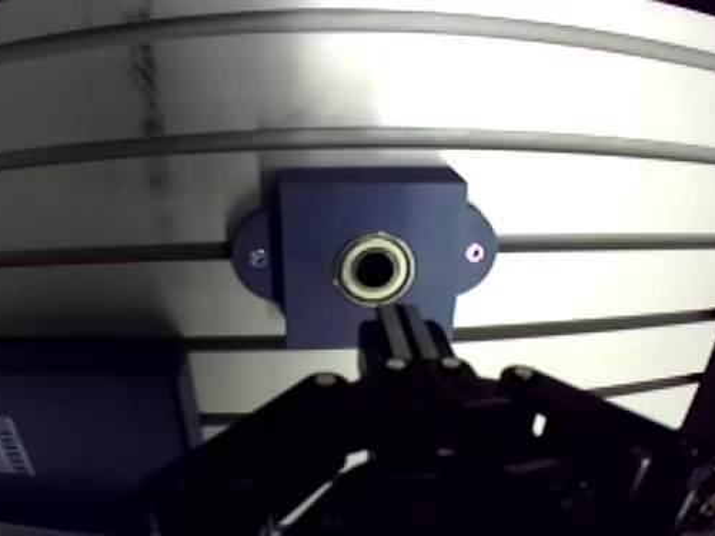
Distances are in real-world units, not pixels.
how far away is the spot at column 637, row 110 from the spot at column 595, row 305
I get 10.6 cm.
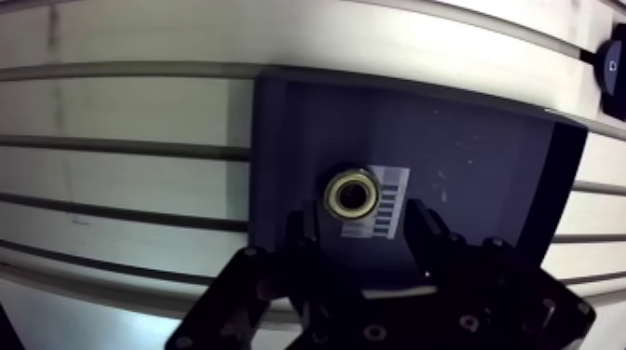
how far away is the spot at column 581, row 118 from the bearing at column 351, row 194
I get 19.1 cm.
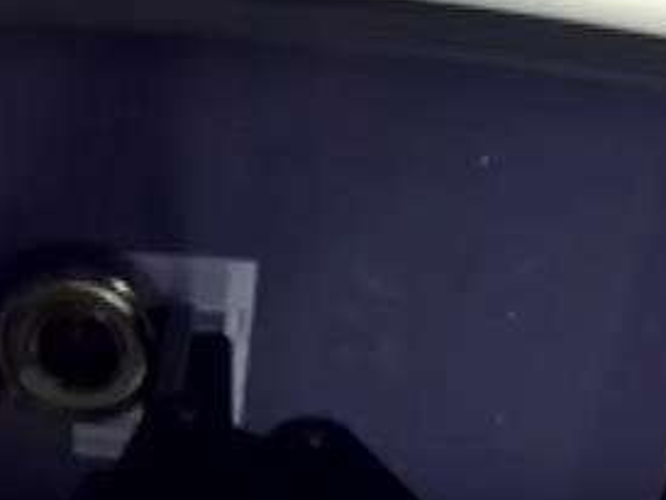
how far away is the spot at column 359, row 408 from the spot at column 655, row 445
I get 7.3 cm.
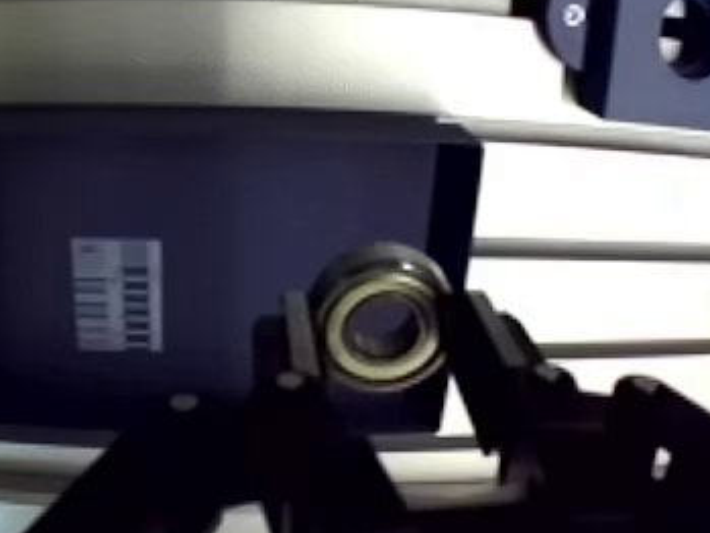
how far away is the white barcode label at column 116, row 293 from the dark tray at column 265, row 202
I get 7.1 cm.
